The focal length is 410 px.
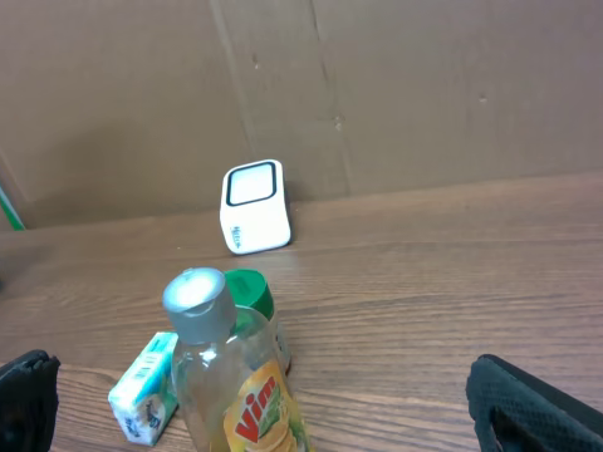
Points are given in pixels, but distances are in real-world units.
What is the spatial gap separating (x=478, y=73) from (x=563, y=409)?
0.530 meters

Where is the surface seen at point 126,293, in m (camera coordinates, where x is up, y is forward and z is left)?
(-0.090, 0.531, 0.236)

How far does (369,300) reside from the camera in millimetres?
407

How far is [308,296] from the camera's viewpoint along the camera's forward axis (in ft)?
1.431

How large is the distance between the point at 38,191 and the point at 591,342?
0.991 m

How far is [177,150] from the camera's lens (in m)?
0.706

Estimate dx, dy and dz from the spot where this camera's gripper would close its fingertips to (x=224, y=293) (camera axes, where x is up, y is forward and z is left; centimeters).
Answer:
(0.3, 9.1, 2.9)

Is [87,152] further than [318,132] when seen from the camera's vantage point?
Yes

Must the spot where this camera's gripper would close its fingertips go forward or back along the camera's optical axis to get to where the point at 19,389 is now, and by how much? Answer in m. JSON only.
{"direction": "back", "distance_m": 0.018}

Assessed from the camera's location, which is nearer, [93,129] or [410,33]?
[410,33]

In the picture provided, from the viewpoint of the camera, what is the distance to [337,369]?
1.104ft

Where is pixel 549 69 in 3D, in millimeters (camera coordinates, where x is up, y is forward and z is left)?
(185, 497, -292)

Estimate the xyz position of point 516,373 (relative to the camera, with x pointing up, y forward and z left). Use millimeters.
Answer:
(-29, 84, -43)

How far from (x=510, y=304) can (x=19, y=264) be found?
2.606 feet

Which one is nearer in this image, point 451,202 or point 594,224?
point 594,224

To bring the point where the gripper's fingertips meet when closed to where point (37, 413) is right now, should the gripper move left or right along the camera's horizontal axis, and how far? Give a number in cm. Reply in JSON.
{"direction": "left", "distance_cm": 5.0}

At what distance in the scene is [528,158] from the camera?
21.76 inches

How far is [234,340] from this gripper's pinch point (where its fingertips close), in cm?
10.1

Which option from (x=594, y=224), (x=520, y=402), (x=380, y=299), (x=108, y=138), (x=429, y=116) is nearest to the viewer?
(x=520, y=402)

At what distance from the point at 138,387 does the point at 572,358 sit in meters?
0.314

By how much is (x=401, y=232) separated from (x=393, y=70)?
21.6 cm

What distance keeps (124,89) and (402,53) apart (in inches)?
17.95

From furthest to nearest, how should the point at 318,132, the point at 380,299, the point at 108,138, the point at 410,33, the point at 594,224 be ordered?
the point at 108,138
the point at 318,132
the point at 410,33
the point at 594,224
the point at 380,299

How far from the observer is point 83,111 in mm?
726

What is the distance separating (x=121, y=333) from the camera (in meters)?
0.450

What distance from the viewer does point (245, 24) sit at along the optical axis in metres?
0.566

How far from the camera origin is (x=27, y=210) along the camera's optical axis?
0.915m
